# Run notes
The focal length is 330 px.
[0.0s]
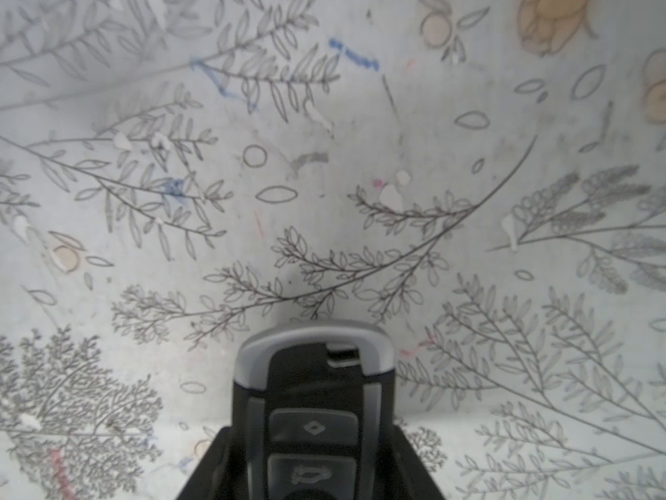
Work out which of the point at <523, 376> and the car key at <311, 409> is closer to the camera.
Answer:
the car key at <311, 409>
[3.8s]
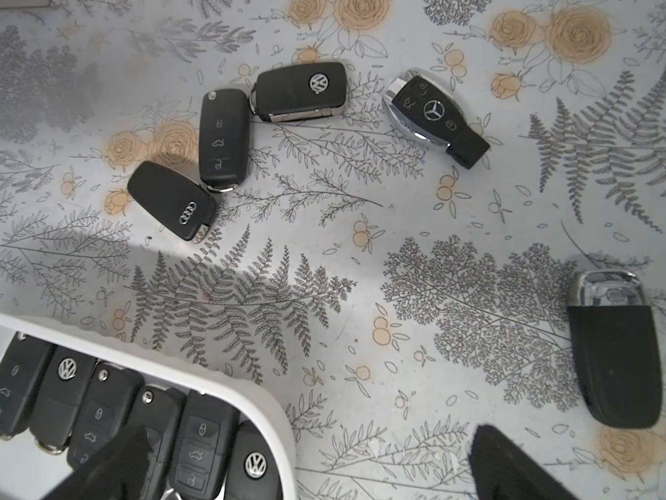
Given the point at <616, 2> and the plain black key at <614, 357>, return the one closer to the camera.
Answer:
the plain black key at <614, 357>
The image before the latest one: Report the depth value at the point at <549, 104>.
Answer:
9 centimetres
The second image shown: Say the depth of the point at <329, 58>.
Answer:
25 centimetres
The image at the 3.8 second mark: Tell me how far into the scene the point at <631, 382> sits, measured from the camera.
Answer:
19 centimetres
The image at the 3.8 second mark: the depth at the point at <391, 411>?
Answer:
21 centimetres
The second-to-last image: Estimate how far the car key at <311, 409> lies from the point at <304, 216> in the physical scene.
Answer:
5 centimetres
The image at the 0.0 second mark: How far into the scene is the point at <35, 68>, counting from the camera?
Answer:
8 centimetres
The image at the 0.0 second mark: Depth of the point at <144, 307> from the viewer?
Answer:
10 centimetres
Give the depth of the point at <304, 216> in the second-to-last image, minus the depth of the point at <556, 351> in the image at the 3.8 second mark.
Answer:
-11 centimetres
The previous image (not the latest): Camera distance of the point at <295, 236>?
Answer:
10 centimetres
